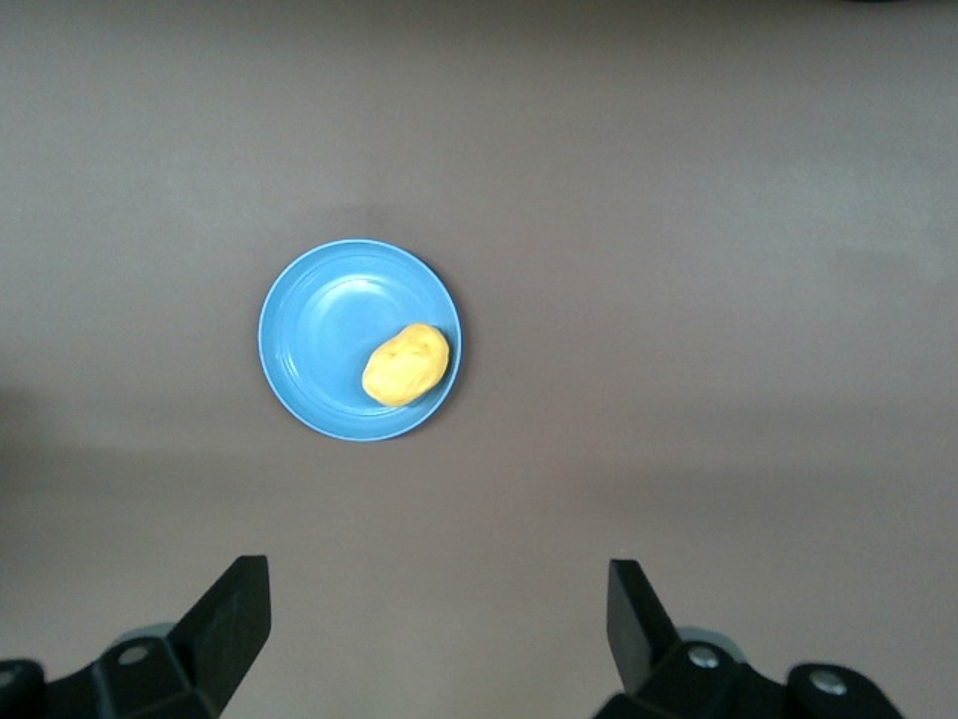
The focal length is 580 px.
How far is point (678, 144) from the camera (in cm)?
56.0
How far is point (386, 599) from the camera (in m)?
0.628
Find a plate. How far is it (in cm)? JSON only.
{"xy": [322, 322], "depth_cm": 58.3}
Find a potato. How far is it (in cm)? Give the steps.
Location: (406, 364)
Opposite edges: (369, 394), (445, 339)
Apparent span = sqrt((445 - 369)**2 + (394 - 339)**2) = 94 px
True span ~ 8.9 cm
Distance from the camera = focal length * true span / apparent span = 580 * 8.9 / 94 = 54.9 cm
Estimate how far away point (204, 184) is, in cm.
57.2
